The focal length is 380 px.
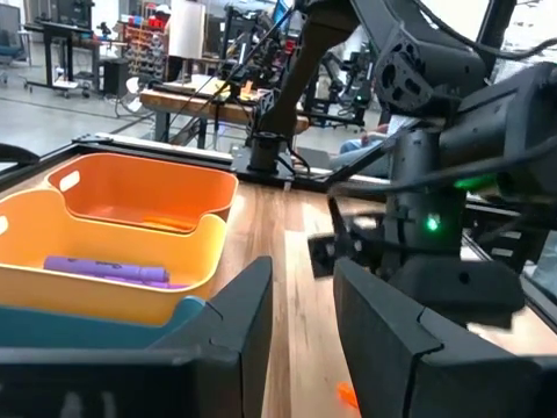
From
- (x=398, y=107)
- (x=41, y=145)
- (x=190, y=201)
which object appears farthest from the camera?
(x=41, y=145)

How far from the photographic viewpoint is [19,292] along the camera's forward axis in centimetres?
26.6

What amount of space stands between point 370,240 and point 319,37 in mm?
371

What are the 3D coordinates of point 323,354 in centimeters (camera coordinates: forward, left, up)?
(34.4, -4.1, -13.4)

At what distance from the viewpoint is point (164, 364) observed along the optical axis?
0.111 ft

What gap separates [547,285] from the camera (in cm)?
178.7

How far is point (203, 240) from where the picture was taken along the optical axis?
0.40 meters

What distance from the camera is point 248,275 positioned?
0.09 m

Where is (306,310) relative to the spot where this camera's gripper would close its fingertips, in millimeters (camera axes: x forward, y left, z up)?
(293, -21, -89)

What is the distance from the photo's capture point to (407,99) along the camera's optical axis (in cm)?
26.9

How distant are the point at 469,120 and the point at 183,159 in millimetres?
662

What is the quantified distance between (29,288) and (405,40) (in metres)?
0.33

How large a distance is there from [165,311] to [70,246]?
7.93 inches

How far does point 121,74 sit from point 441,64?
13.108 feet

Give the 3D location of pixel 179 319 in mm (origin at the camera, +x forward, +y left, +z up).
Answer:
(265, 70, -79)

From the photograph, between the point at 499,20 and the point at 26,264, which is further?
the point at 499,20

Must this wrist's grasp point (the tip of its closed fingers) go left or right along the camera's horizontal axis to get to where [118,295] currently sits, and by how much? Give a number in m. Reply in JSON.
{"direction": "left", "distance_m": 0.123}

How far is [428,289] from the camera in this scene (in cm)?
19.9

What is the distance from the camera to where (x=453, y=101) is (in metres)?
0.25

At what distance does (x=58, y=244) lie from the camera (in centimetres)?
40.1

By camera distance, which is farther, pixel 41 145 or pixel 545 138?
pixel 41 145

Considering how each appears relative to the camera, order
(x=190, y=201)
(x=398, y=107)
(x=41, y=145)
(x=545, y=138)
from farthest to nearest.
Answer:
(x=41, y=145)
(x=190, y=201)
(x=398, y=107)
(x=545, y=138)

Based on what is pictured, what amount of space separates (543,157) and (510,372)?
0.21m

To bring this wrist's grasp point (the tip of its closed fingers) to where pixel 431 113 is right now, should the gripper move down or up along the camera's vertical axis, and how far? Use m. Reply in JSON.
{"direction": "up", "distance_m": 0.086}

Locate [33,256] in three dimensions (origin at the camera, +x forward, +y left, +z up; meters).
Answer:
(0.379, 0.251, -0.048)

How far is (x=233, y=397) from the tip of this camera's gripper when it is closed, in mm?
62
